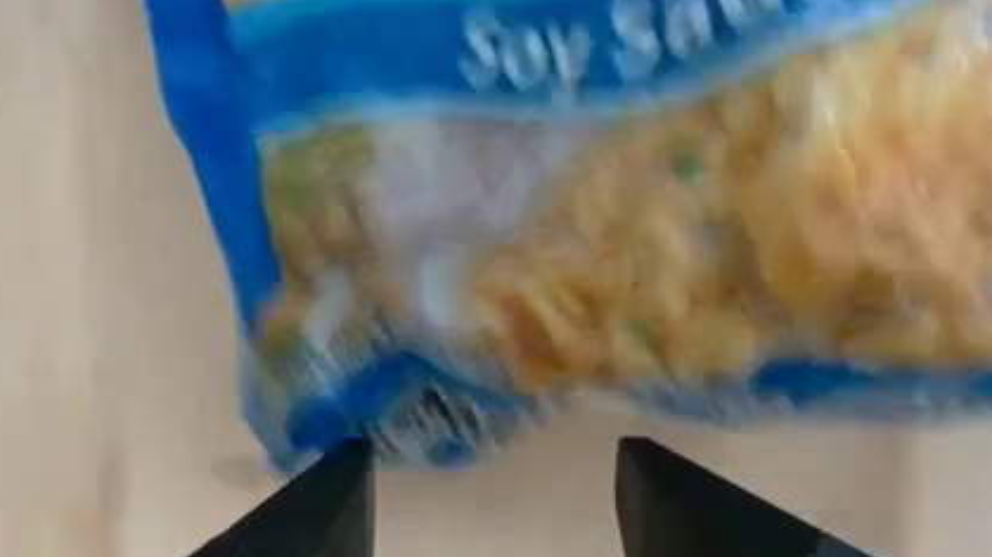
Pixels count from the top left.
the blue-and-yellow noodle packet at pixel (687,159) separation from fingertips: 0.048 m
